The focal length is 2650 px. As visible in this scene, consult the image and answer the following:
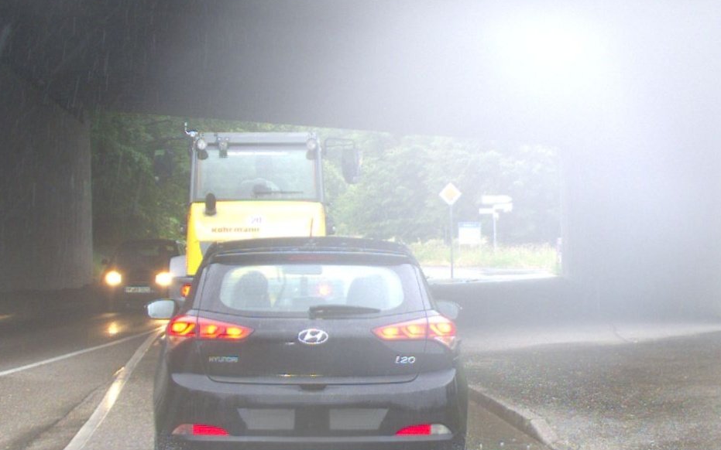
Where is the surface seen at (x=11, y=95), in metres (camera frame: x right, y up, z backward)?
(-7.86, 2.89, -59.89)

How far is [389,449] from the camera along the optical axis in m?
13.7

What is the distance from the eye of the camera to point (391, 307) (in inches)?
546

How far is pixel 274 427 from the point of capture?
13.7m

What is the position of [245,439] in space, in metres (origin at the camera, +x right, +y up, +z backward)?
(-0.60, -1.11, -13.78)

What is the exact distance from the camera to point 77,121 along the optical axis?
69642mm

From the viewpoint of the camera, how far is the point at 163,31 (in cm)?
6010

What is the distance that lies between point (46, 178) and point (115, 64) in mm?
3759

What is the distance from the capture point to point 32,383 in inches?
1006

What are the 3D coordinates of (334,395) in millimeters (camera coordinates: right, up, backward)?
(-136, -879, -13766)

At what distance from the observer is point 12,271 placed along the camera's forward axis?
59474 millimetres

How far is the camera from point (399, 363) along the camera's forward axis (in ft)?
45.3

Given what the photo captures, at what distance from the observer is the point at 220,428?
45.2 feet
